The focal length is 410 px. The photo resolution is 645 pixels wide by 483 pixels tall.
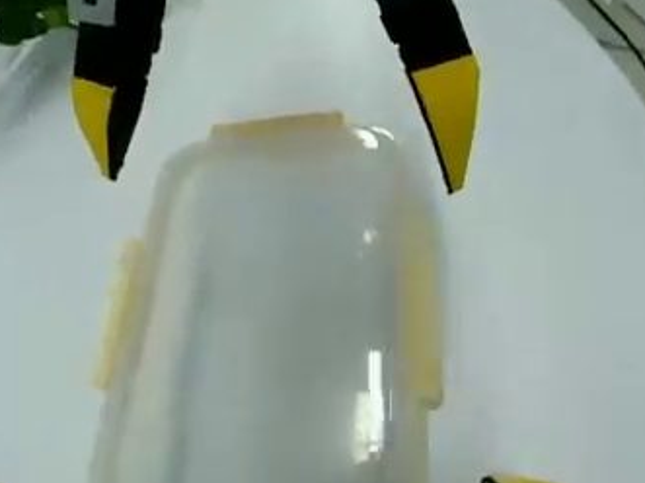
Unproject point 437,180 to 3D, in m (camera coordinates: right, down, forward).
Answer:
(0.069, -0.038, 0.241)

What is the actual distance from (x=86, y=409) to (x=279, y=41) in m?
0.34

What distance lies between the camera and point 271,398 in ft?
0.60

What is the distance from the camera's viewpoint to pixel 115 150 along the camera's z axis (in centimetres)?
14.7

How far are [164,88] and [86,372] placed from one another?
0.851 ft

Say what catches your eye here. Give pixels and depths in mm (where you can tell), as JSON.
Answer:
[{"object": "white table", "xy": [589, 258], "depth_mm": 201}, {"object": "clear plastic food container", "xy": [267, 355]}]

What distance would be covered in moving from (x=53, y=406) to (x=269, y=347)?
5.36 inches

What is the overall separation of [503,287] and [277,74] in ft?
0.78

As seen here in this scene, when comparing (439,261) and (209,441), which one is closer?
(209,441)

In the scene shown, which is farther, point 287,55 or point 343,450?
point 287,55

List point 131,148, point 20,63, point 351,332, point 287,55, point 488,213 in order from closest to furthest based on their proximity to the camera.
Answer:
point 351,332 → point 488,213 → point 131,148 → point 287,55 → point 20,63

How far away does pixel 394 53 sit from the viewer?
0.32 metres

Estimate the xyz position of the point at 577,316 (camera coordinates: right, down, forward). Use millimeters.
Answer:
(136, 33, 185)

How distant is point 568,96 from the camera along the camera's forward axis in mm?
272

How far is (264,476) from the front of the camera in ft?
0.53

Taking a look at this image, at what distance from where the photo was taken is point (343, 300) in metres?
0.21

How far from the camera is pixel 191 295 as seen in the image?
21.9 cm

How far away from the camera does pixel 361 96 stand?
0.954 ft
